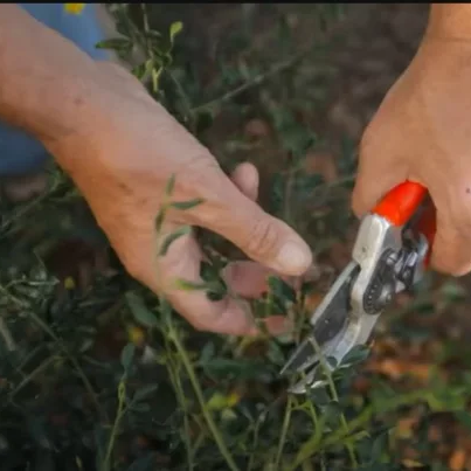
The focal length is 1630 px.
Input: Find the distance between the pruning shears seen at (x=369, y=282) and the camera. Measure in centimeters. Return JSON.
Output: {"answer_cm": 73.5}
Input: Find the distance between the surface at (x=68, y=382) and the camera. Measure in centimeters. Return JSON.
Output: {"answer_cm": 79.7}
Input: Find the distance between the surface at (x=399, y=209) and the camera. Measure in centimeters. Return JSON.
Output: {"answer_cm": 73.0}
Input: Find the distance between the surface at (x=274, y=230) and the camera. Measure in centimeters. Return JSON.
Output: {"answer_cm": 72.9}
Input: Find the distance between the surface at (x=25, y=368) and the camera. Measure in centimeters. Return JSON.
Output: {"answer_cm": 76.6}
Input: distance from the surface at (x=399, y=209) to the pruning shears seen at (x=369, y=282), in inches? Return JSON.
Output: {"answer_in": 1.4}
